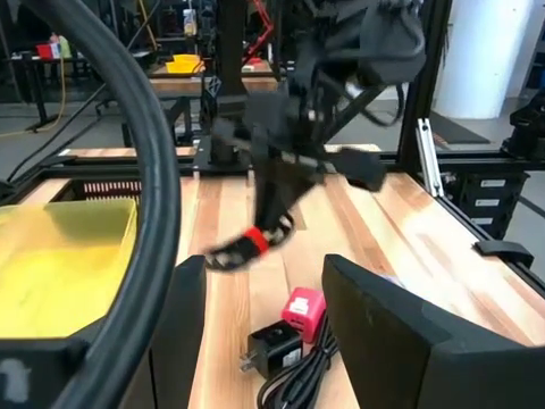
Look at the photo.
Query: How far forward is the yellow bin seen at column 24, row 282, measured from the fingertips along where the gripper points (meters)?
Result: 0.285 m
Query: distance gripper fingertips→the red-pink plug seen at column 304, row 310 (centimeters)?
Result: 25.4 cm
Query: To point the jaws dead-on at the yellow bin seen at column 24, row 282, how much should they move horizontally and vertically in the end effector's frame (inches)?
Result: 10.4 in to the left, 7.0 in down
